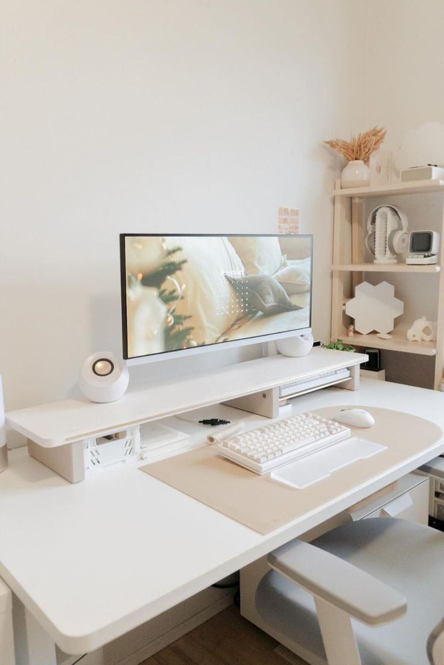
The spot at 252,98 sits 2.60 meters from the camera.
The white mechanical keyboard at 282,441 is at a depth of 1.99 meters.
The white headphone at 393,236 and the spot at 252,98 sit about 0.73 meters from each other.
